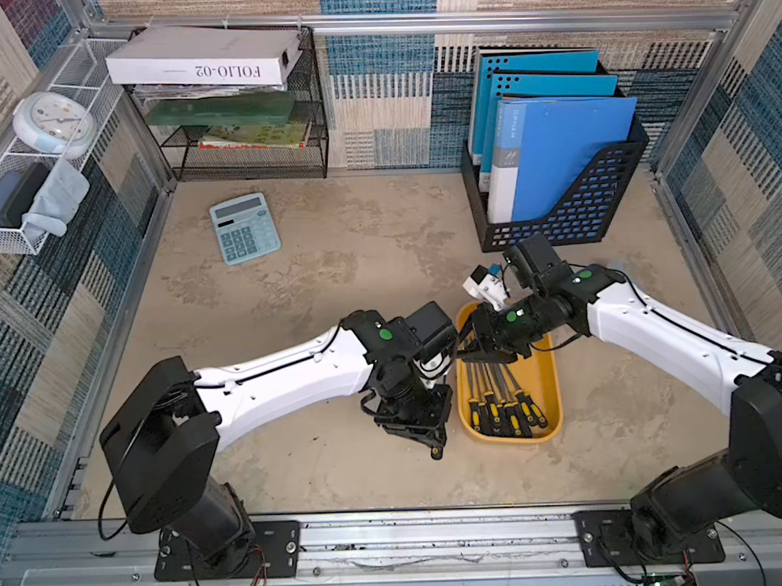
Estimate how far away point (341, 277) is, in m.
1.052
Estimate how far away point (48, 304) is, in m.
0.853
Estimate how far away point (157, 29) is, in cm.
92.6
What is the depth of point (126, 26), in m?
0.939
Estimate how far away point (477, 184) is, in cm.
110.4
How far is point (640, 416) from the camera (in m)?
0.867
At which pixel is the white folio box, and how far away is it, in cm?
(269, 55), 78.7 cm
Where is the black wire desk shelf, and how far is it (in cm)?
(208, 97), 82.0 cm
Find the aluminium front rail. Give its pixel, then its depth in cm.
(767, 568), 72.9 cm
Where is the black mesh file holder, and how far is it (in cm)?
(579, 209), 100.8 cm
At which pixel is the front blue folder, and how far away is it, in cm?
(542, 147), 94.0 cm
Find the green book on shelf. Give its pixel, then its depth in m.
(263, 108), 1.032 m
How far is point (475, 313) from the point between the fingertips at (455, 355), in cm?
8.7
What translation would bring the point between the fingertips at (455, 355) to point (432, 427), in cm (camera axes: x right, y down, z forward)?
-4.5, 5.7, -14.1
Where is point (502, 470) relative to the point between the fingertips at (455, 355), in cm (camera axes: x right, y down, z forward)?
7.7, 18.8, 1.8
